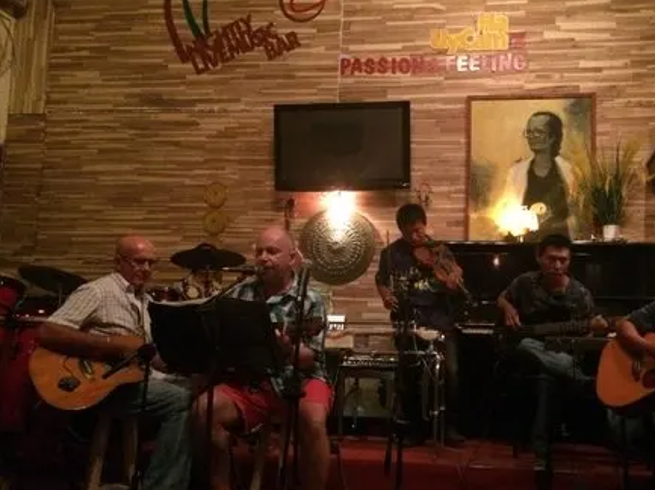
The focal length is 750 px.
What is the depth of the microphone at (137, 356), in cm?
323.2
